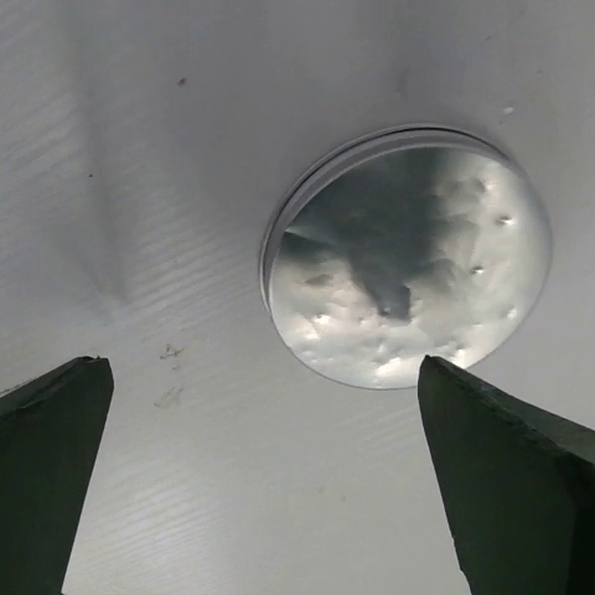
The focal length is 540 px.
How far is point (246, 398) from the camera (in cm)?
19.3
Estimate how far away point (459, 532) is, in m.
0.118
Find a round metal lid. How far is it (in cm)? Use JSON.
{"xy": [407, 247], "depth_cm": 15.5}
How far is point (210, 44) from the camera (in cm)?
12.9
